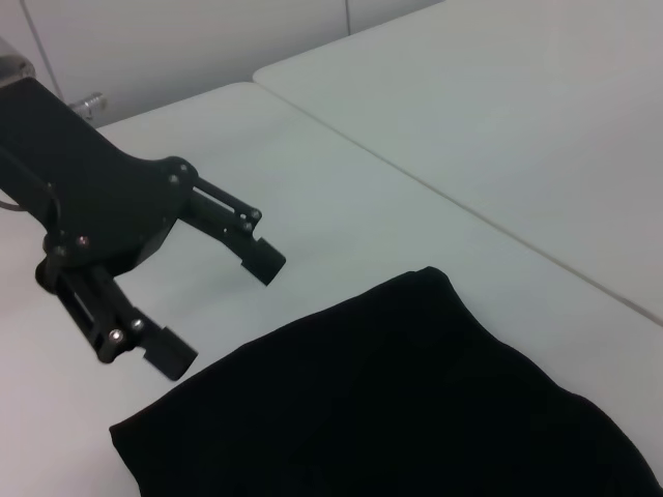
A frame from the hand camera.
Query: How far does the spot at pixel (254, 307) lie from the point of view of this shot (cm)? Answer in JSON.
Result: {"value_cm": 46.0}
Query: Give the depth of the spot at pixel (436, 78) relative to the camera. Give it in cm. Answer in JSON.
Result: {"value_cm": 74.4}
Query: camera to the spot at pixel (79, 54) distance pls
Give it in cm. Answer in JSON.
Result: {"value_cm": 75.9}
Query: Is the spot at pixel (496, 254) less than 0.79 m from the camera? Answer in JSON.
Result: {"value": true}
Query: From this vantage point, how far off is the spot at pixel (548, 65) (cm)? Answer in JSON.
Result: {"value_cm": 73.1}
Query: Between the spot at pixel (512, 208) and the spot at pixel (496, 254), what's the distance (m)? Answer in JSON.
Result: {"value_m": 0.062}
